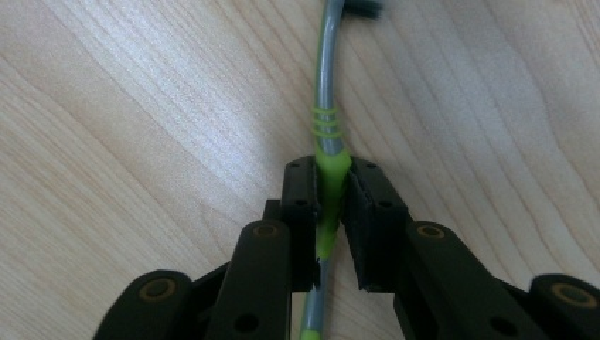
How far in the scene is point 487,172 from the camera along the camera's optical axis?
0.108 metres

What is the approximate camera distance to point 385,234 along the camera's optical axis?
2.86 inches

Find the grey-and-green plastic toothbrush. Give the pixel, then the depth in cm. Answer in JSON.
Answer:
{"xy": [326, 128], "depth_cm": 9.1}

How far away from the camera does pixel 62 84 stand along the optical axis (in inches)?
3.89

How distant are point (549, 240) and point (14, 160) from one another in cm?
19.7

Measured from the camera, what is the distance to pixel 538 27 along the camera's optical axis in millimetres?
94

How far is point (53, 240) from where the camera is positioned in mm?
116

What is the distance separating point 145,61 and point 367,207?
8.1cm

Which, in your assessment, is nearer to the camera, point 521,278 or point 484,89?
point 484,89

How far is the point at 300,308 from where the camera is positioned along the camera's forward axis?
5.00 inches

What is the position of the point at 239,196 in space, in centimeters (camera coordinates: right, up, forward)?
(-2.1, -1.0, 11.1)

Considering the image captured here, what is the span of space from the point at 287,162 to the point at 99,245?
0.080 m

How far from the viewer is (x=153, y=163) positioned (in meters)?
0.107

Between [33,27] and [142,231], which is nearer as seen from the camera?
[33,27]

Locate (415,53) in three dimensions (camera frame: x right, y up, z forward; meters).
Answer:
(0.036, 0.036, 0.096)

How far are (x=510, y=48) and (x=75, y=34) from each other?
0.135 metres

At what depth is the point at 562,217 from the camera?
11.3 centimetres

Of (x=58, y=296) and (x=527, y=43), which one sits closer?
(x=527, y=43)
